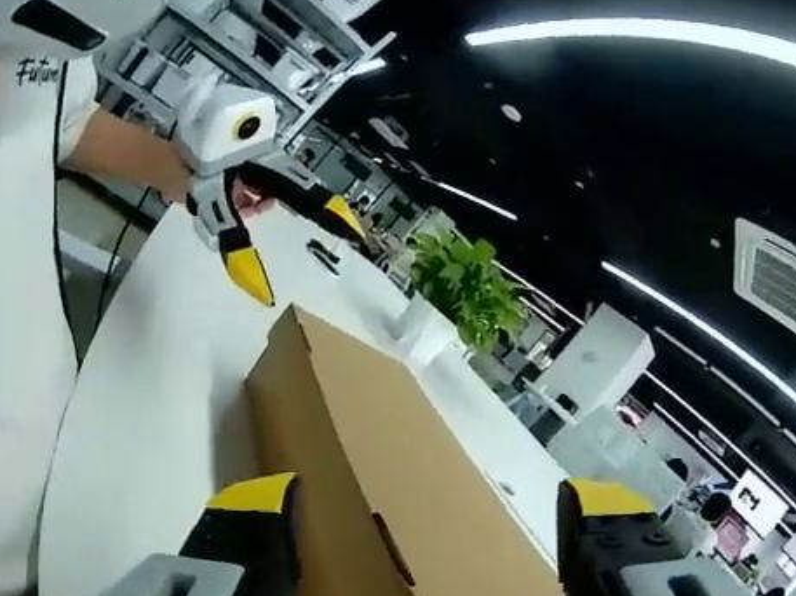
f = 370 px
Q1. which of the brown cardboard shoe box and the green plant does the camera see from farther away
A. the brown cardboard shoe box B. the green plant
A1. B.

Q2. I'm wondering how far the green plant seen at x=455, y=274 is from the brown cardboard shoe box seen at x=425, y=581.
A. 40.9 centimetres B. 73.4 centimetres C. 131.7 centimetres D. 236.5 centimetres
A2. B.

